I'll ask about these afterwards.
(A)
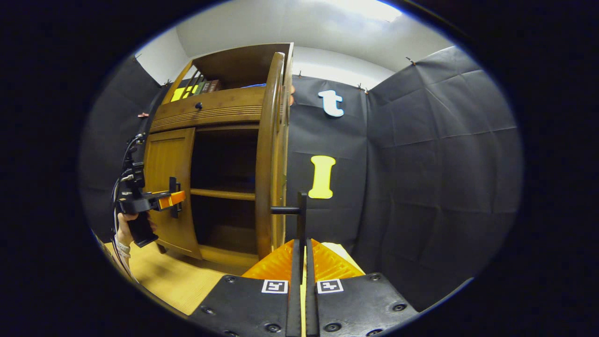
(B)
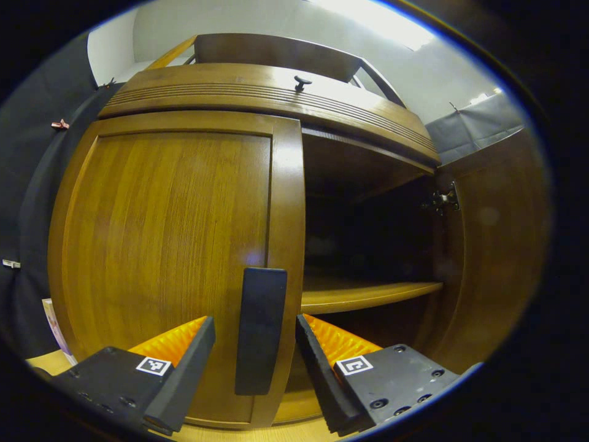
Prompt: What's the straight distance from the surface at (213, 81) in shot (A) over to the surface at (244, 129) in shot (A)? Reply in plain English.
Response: I'd say 62.2cm.

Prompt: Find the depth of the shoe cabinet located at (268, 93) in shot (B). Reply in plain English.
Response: Estimated at 20.4cm.

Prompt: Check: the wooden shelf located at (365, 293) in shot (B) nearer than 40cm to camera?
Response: yes

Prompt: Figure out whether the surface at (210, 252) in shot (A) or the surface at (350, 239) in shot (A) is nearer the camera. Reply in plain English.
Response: That's the surface at (210, 252) in shot (A).

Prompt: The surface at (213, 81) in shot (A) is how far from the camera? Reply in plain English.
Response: About 61.7cm from the camera.

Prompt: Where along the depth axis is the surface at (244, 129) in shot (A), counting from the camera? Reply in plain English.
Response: Depth: 40.0cm.

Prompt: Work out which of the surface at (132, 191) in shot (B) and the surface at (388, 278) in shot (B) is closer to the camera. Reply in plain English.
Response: The surface at (132, 191) in shot (B) is closer.

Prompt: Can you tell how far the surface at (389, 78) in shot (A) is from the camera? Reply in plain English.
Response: The camera is 75.2cm from the surface at (389, 78) in shot (A).

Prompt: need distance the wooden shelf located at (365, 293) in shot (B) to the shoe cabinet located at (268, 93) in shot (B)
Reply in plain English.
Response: Around 34.2cm.

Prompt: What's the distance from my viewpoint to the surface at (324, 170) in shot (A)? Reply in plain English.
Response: The surface at (324, 170) in shot (A) sits about 99.2cm away.

